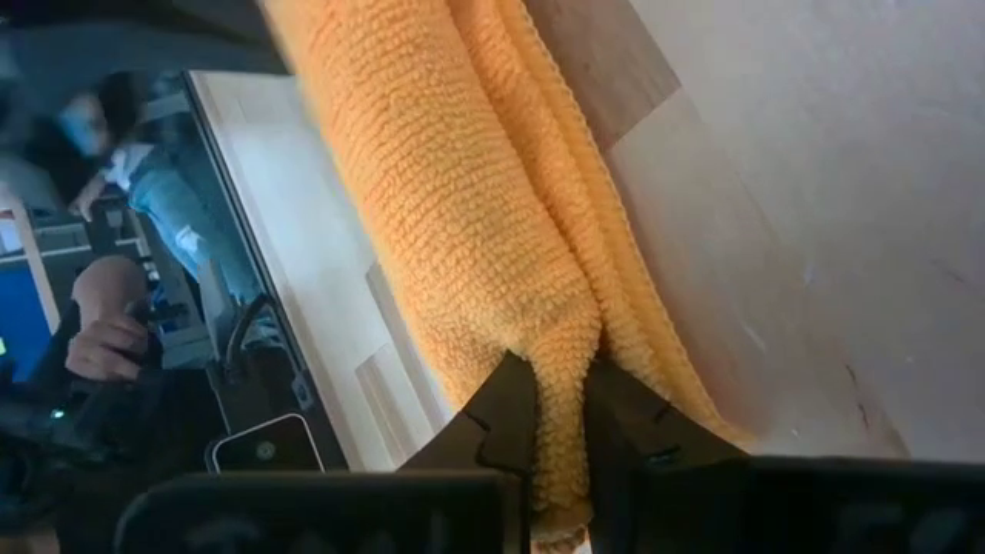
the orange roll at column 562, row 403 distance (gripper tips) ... 20 mm
